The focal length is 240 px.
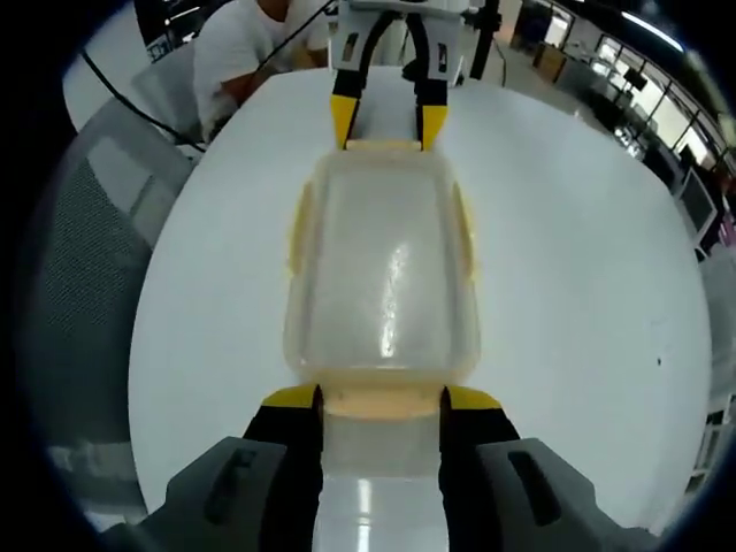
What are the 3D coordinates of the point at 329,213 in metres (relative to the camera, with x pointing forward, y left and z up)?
(0.160, 0.033, 0.046)

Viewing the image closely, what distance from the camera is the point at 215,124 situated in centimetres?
51.7

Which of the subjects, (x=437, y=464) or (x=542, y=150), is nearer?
(x=437, y=464)

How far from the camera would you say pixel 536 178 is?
0.676ft

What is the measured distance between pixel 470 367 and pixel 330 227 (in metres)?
0.128

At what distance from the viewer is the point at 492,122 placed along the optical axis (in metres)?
0.243

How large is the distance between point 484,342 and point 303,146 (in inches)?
9.41

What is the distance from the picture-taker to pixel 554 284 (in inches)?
6.37

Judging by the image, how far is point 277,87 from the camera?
0.930 ft

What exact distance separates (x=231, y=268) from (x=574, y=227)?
0.317m

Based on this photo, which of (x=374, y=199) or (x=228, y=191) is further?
(x=228, y=191)

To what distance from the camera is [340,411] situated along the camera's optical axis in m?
0.110

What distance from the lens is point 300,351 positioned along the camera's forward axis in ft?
0.436

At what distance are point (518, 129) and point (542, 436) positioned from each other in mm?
349

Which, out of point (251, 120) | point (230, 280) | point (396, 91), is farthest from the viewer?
point (396, 91)

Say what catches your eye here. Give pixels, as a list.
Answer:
- white shirt [247,52]

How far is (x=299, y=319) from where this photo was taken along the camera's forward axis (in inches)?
5.48

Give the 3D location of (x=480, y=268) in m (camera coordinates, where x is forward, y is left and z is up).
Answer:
(0.165, -0.074, 0.008)
